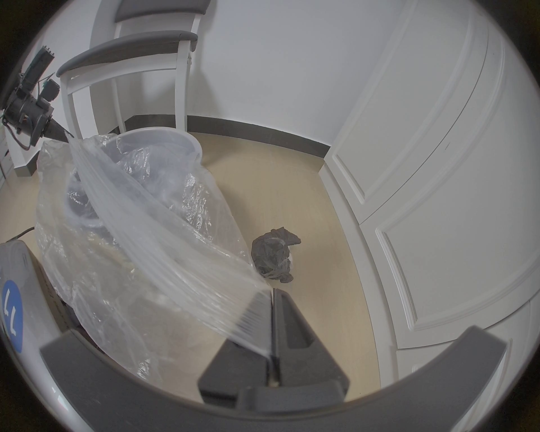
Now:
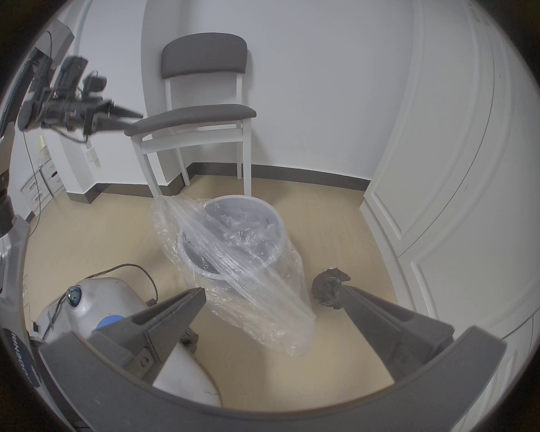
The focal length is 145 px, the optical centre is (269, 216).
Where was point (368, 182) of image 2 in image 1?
[329, 147]
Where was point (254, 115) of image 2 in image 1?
[193, 38]
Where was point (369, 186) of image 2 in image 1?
[331, 149]
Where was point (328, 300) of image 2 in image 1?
[271, 270]
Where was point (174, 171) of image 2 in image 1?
[110, 124]
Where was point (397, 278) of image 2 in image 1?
[357, 248]
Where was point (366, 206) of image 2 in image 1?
[326, 171]
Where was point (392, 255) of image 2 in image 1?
[352, 222]
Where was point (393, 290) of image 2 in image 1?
[353, 262]
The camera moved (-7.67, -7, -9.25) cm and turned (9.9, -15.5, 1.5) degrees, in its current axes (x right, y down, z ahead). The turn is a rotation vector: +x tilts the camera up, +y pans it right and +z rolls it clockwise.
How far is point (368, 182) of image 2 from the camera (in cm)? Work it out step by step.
Match in image 1: (329, 147)
Lens distortion: too large to triangulate
Estimated depth ≈ 87.5 cm
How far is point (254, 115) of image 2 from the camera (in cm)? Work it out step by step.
Match in image 1: (193, 38)
Lens distortion: too large to triangulate
Estimated depth ≈ 35.5 cm
